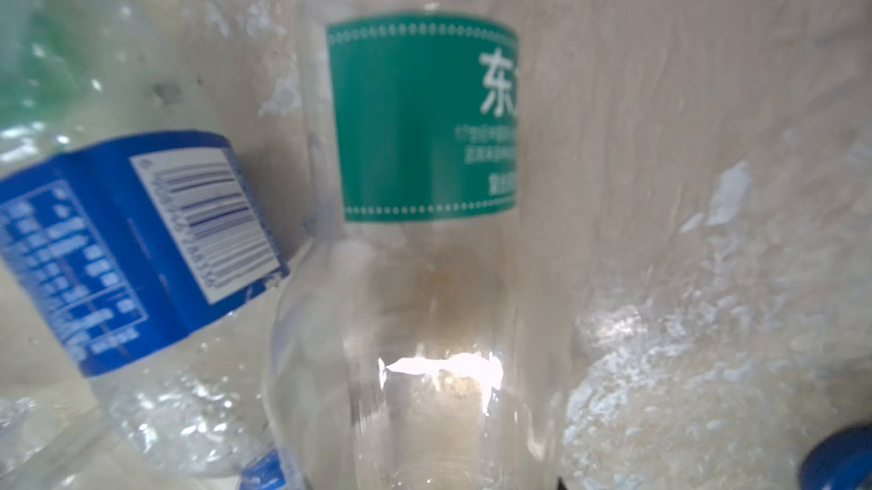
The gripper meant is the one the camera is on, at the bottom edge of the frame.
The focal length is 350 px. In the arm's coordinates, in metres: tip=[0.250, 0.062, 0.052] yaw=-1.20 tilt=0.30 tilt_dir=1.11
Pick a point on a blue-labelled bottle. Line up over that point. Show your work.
Blue-labelled bottle: at (126, 251)
Where the gripper would land: (445, 397)
Gap right in the image ~ -0.061 m
Gap up in the image ~ 0.059 m
Image right, in the arm's axes = (cos(yaw), sin(yaw)) = (cos(-1.20), sin(-1.20)) = (0.362, -0.932)
Image up, in the arm's axes = (-sin(yaw), cos(yaw)) = (0.932, 0.362)
Move = gap right * image right + gap up * image up = -0.061 * (0.362, -0.932) + 0.059 * (0.932, 0.362) = (0.033, 0.078) m
Target = tip + move = (0.250, 0.062) + (0.033, 0.078) = (0.283, 0.140) m
Length of the move = sqrt(0.033**2 + 0.078**2) = 0.085 m
Lined up before the move (within 0.02 m)? 0.085 >= 0.02, so no
